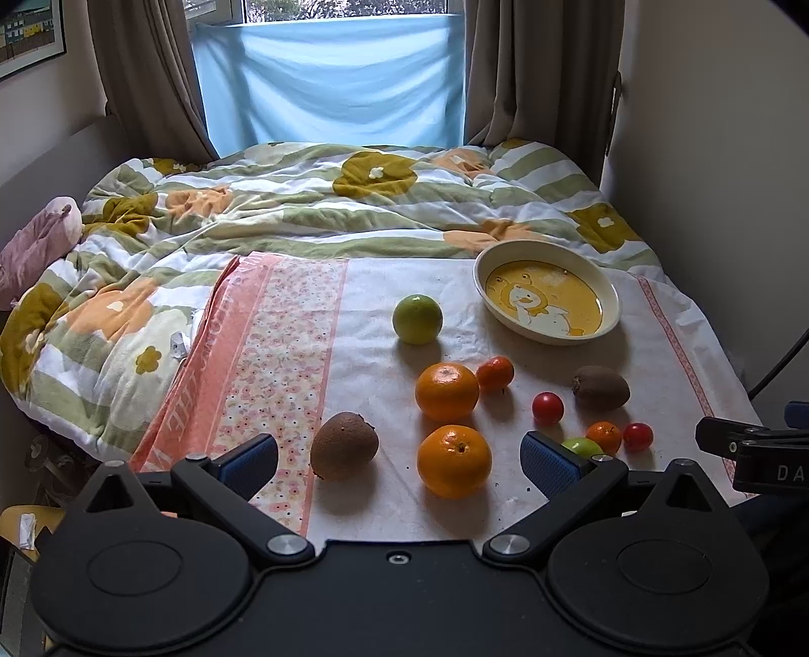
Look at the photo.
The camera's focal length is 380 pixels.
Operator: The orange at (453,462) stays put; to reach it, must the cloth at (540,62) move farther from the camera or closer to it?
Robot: closer
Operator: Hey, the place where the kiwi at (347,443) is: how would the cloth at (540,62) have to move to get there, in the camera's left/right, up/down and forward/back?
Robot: left by 54.4 cm, down by 109.3 cm and back by 66.6 cm
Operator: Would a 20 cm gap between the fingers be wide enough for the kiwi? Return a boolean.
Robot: true
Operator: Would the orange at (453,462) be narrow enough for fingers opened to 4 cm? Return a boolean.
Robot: false
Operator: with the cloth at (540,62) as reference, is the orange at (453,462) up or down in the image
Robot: down
